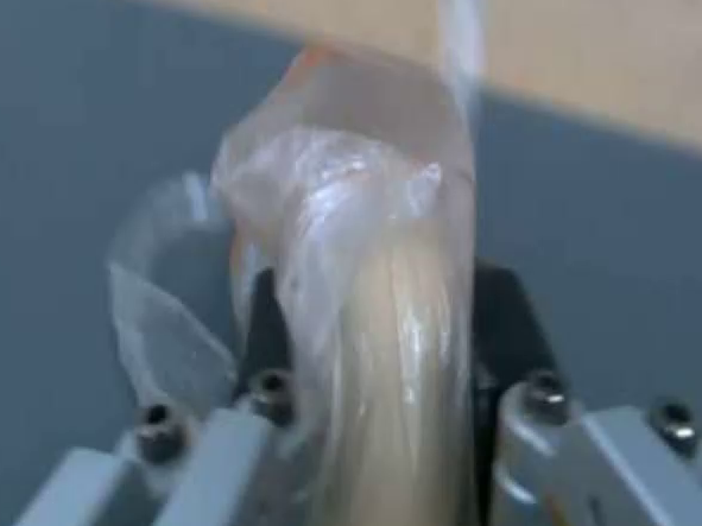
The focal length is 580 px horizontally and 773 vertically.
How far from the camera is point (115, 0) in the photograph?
257 millimetres

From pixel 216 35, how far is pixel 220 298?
12.6 cm

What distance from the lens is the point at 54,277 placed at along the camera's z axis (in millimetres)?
169

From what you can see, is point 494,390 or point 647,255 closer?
point 494,390

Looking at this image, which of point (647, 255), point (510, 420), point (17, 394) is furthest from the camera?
point (647, 255)

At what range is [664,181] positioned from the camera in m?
0.21

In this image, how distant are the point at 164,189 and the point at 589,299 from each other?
0.14 m

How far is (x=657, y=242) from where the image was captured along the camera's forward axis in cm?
19.4

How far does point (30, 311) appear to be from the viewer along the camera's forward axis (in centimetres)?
16.1

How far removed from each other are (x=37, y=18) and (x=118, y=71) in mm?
53

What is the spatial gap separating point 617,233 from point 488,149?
0.05 metres

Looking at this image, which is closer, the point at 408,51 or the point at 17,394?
the point at 17,394

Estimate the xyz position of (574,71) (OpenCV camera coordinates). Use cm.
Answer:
(9.5, -6.2, 25.1)

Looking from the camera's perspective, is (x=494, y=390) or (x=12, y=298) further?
(x=12, y=298)

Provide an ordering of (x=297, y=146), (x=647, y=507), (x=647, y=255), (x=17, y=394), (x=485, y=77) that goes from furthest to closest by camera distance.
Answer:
(x=485, y=77), (x=647, y=255), (x=17, y=394), (x=297, y=146), (x=647, y=507)

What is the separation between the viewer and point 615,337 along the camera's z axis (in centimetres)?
17.2

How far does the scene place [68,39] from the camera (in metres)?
0.24

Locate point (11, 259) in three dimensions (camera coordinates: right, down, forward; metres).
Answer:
(-0.103, -0.001, 0.171)

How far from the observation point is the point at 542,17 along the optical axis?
0.900 ft

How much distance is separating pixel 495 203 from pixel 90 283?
0.433ft

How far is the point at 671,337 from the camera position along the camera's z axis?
173 mm

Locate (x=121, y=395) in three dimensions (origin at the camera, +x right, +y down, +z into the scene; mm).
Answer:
(-60, 26, 148)

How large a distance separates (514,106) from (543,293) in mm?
76
